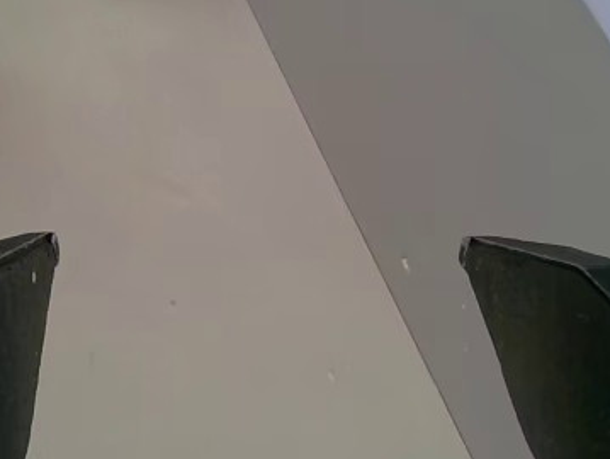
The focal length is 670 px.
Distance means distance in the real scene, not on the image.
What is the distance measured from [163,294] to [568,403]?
0.803ft

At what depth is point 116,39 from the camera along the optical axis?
348 millimetres

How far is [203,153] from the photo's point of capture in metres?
0.357

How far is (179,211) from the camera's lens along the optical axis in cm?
33.3

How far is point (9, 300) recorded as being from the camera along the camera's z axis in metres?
0.080

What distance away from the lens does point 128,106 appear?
33.6 centimetres

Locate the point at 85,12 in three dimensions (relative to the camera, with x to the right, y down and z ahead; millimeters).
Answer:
(-117, -116, 342)

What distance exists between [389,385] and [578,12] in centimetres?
47.5

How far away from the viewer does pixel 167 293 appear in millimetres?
311

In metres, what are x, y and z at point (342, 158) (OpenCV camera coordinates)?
(0.022, -0.044, 0.422)

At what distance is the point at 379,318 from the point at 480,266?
0.948ft

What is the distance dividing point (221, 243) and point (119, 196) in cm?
5.9

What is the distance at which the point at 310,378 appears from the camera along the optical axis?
1.131ft

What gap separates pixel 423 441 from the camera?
0.376m

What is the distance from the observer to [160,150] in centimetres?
33.9

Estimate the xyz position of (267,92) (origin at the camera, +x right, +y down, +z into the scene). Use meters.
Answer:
(-0.023, -0.083, 0.405)
